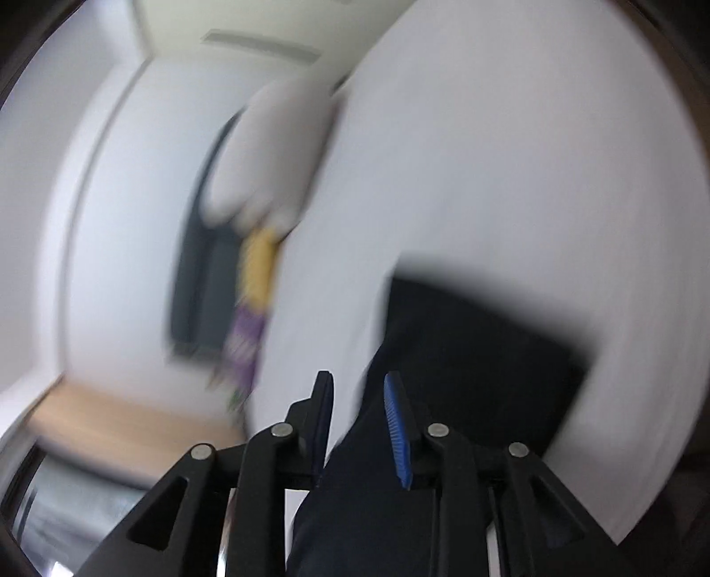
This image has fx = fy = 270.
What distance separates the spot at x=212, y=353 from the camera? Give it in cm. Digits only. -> 188.9
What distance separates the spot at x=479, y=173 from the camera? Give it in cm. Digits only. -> 17.6
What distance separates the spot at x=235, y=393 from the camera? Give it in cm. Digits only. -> 198.6
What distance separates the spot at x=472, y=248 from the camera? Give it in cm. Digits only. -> 17.5
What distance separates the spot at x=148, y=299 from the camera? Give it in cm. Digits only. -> 172.5
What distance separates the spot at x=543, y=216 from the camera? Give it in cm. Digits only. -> 12.3
